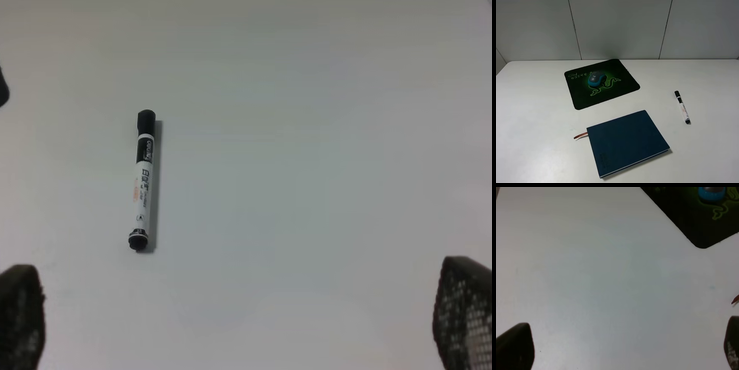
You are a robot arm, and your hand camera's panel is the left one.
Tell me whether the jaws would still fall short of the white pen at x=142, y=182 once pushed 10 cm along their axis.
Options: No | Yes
Yes
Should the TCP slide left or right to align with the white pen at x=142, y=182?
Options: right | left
left
